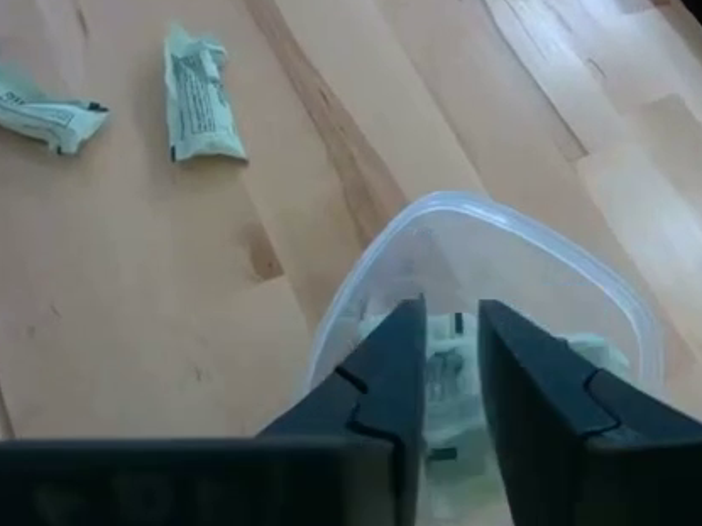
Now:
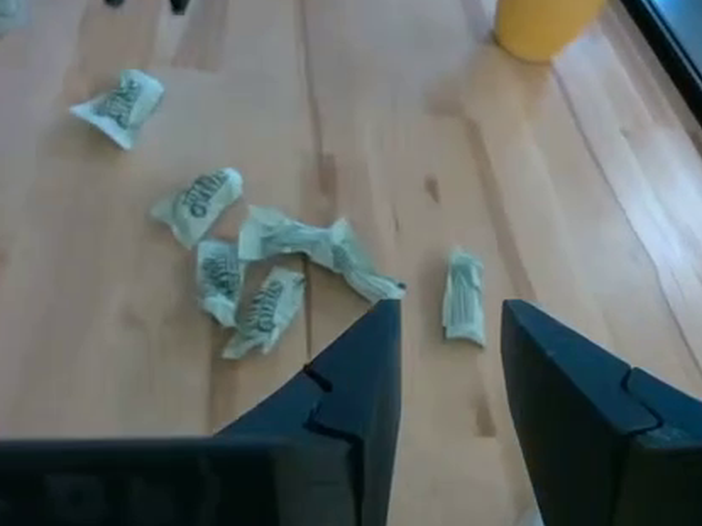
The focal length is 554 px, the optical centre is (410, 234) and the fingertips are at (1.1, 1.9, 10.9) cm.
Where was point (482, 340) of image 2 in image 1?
[241, 153]
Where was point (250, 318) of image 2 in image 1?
out of view
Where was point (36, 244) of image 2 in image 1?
out of view
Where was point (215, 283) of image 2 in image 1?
out of view
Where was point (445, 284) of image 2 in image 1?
[165, 87]
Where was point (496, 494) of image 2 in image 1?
[293, 345]
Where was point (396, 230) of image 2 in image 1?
[82, 29]
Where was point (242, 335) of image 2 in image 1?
out of view
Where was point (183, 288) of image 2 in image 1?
out of view
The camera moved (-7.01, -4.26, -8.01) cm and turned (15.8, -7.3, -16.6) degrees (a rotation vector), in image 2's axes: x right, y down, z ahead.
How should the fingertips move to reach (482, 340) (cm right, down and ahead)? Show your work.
Same point in image 1: (241, 153)
Lens distortion: small
With the camera's turn undone = (241, 153) rotated by (-15.8, 7.3, 16.6) degrees = (324, 272)
Parallax in x = 324 - 482 = -158 px
Pixels from centre = 324 - 410 = -86 px
Depth = (focal length * move right - pixels from centre * move ahead) / parallax = (554 * (-7.01) - (-86) * (-8.01)) / (-158) = (-3883.54 - 688.86) / (-158) = -4572.4 / (-158) = 28.9 cm
Right of the camera = (x - centre x) * depth / focal length = (482 - 410) * 28.9 / 554 = 3.8 cm
Down from the camera = (y - centre y) * depth / focal length = (340 - 234) * 28.9 / 554 = 5.5 cm
Offset = (right, down, depth) - fingertips = (3.8, 5.5, 28.9) - (1.1, 1.9, 10.9) = (2.7, 3.6, 18.0) cm
Between the fingers? no
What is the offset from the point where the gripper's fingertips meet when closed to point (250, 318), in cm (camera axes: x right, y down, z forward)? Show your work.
Same point in image 1: out of view, so can't triangulate
Estimated depth: about 25.2 cm
Right of the camera = (x - centre x) * depth / focal length = (250 - 410) * 25.2 / 554 = -7.3 cm
Down from the camera = (y - centre y) * depth / focal length = (318 - 234) * 25.2 / 554 = 3.8 cm
Offset = (right, down, depth) - fingertips = (-7.3, 3.8, 25.2) - (1.1, 1.9, 10.9) = (-8.4, 1.9, 14.3) cm
Between the fingers? no
